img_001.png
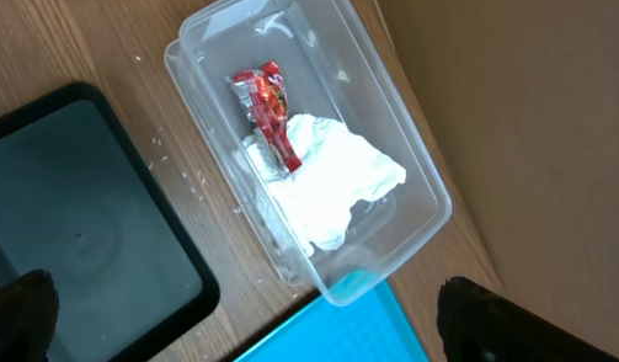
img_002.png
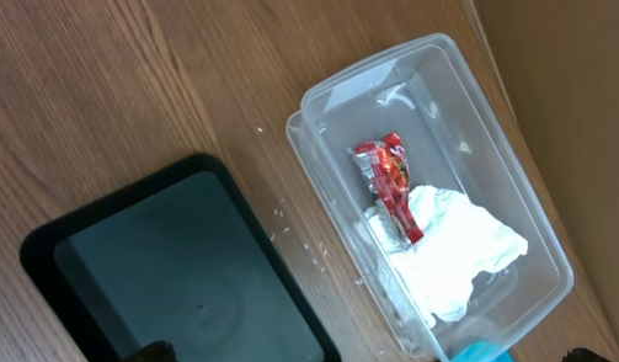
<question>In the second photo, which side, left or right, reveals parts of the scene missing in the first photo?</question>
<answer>left</answer>
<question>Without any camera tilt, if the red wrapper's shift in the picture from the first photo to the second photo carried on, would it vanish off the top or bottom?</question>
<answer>bottom</answer>
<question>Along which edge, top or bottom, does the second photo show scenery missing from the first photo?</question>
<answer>top</answer>
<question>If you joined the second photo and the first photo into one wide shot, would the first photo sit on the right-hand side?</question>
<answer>yes</answer>
